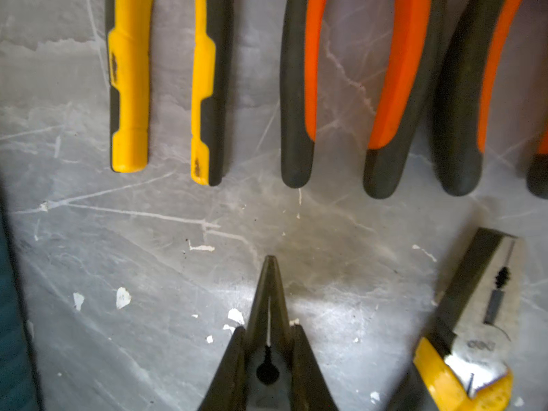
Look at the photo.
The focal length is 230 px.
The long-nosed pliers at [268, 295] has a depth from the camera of 0.083 metres.
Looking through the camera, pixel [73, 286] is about 0.129 metres away.
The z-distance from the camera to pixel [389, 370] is 0.119 metres.
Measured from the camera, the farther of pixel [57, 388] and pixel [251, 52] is pixel [57, 388].
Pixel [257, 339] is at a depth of 0.072 metres.
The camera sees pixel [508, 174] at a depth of 0.100 metres.
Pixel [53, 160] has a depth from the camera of 0.117 metres.
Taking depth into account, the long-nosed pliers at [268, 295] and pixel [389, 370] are 0.085 metres apart.
